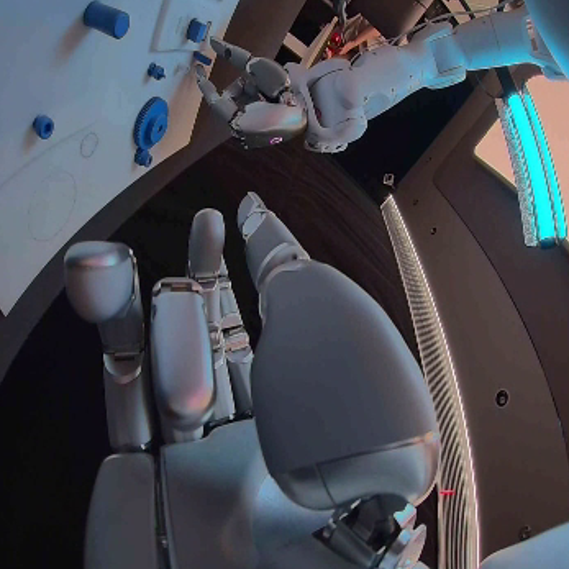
Relative to the camera, pixel (353, 263) sits at a depth of 1.6m.
Of the gear at (153, 122) and pixel (289, 184), the one nearer the lens is the gear at (153, 122).
As the crow flies, the gear at (153, 122) to pixel (353, 263) is 1.6m.
Pixel (433, 192) has a depth from the camera of 2.2m.
Looking through the camera, pixel (410, 107) is about 2.3m away.
